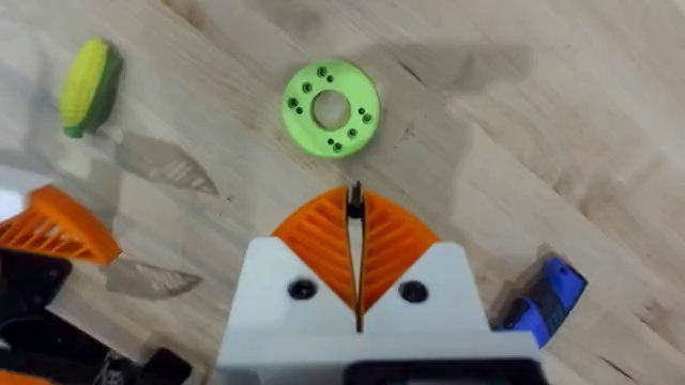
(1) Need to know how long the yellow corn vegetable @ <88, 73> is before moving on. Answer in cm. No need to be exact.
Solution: 10 cm
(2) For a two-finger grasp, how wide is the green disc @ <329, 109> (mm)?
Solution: 87 mm
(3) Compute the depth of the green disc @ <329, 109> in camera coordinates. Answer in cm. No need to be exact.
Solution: 37 cm
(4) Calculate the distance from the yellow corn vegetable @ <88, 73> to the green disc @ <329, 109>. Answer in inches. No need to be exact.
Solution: 8 in
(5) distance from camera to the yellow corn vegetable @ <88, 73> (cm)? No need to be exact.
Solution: 34 cm
